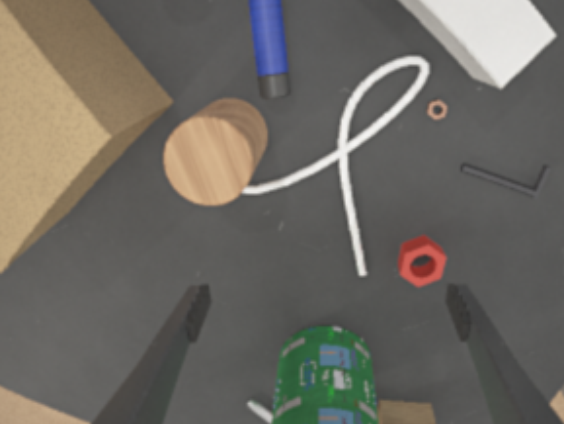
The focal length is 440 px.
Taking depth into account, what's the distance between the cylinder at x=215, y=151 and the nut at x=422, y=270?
Best guess: 150 millimeters.
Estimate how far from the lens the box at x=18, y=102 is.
It's 164 millimeters away.
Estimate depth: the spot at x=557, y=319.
Around 276 millimeters.
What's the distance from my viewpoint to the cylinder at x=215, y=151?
The depth is 195 millimeters.
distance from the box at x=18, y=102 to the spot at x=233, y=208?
Estimated: 139 millimeters.
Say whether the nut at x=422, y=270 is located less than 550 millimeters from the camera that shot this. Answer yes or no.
Yes
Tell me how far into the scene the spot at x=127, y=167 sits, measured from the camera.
The depth is 259 millimeters.
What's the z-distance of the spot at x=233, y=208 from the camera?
It's 264 millimeters away.
